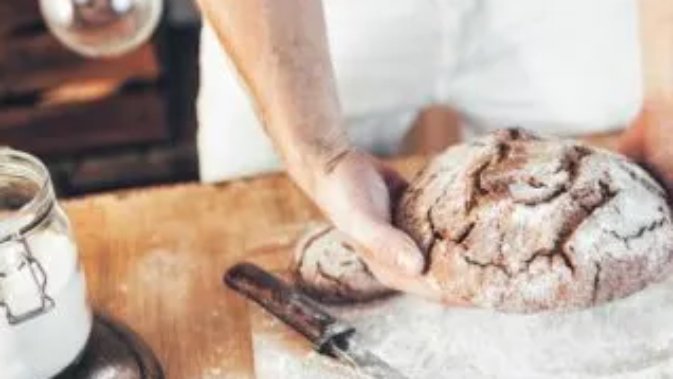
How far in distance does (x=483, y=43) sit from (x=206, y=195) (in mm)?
437

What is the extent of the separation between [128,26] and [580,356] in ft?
2.72

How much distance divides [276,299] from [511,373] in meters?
0.25

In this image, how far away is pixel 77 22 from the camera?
1.77 metres

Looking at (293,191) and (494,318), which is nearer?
(494,318)

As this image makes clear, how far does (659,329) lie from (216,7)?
54 centimetres

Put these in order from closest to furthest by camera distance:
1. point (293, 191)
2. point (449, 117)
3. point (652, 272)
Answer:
point (652, 272)
point (293, 191)
point (449, 117)

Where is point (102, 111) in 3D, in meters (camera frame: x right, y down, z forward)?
(-0.45, -0.15, 2.65)

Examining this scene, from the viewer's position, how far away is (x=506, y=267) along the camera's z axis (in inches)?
46.4

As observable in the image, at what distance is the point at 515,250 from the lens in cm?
118

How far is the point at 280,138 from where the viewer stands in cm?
132

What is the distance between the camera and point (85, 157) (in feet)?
9.05

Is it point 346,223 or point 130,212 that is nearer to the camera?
point 346,223

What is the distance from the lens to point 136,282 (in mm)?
1457

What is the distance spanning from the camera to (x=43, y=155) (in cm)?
270

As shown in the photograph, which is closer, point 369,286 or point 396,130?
point 369,286

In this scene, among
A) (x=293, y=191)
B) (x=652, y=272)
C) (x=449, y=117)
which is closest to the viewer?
(x=652, y=272)

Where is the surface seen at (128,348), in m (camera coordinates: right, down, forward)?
(-0.20, 0.16, 1.34)

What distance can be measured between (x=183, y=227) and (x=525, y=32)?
1.73ft

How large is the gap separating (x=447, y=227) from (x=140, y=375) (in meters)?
0.33

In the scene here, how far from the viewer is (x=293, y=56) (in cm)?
131

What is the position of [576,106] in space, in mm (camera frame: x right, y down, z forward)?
(320, -111, 1761)

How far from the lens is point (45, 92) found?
2686mm
